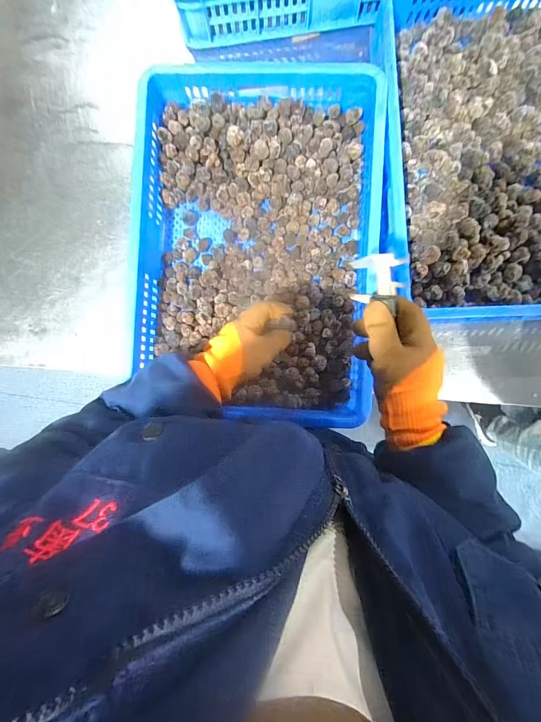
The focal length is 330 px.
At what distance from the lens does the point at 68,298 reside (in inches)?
25.51

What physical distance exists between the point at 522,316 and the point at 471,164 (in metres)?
0.284

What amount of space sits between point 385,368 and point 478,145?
52.5cm

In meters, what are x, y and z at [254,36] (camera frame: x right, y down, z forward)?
(-0.031, -0.626, 0.628)

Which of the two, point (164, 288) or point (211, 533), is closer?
point (211, 533)

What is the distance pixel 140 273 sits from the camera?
554 millimetres

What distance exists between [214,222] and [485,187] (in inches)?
19.63

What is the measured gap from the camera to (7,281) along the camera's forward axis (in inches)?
25.87

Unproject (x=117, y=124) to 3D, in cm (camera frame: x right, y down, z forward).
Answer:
(-30.4, -47.0, 64.9)

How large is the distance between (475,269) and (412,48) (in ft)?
1.419

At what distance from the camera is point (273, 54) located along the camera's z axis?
0.633 metres

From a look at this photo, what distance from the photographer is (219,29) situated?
613mm

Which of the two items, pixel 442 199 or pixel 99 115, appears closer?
pixel 442 199

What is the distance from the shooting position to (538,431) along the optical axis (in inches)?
38.11

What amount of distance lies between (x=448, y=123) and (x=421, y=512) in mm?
685

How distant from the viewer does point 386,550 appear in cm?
19.2

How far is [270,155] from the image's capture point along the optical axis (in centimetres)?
57.5

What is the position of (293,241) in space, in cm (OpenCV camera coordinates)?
(4.3, -22.2, 60.6)

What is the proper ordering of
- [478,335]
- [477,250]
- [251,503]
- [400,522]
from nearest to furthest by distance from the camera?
1. [251,503]
2. [400,522]
3. [477,250]
4. [478,335]

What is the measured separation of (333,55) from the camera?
0.635 metres

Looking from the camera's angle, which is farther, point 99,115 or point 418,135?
point 99,115

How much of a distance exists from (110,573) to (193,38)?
866 mm

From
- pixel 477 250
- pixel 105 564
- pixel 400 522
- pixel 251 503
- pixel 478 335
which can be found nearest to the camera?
pixel 105 564
